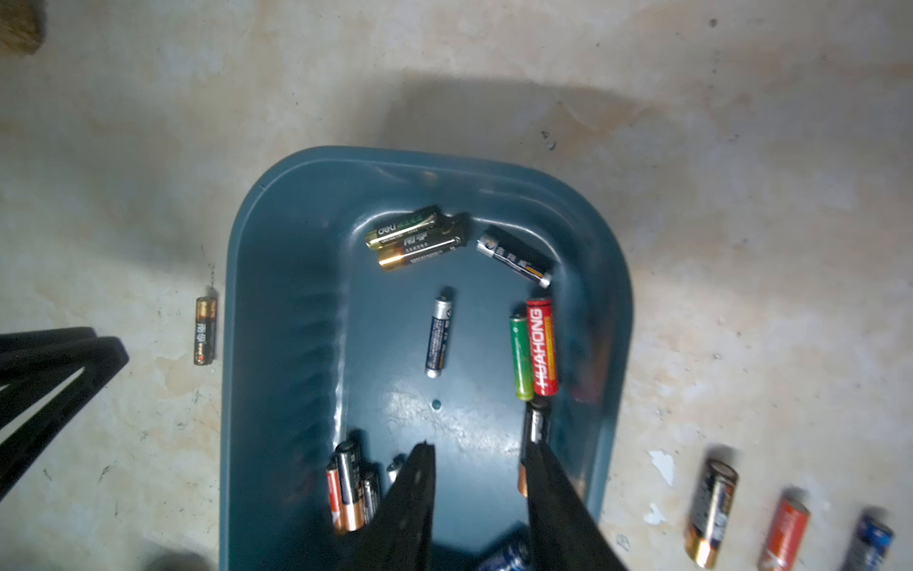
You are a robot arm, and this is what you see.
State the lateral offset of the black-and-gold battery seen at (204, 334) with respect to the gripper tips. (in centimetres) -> It's 18.1 centimetres left.
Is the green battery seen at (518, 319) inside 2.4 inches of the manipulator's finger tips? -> no
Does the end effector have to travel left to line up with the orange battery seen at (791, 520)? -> no
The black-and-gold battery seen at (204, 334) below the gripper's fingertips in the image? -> No.
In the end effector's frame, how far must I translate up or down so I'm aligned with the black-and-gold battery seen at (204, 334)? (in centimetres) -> You'd move 3.8 centimetres down.
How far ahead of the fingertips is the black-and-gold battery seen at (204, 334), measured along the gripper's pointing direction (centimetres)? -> About 11.4 centimetres along the axis.
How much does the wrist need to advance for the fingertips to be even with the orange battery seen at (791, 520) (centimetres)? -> About 3.1 centimetres along the axis.
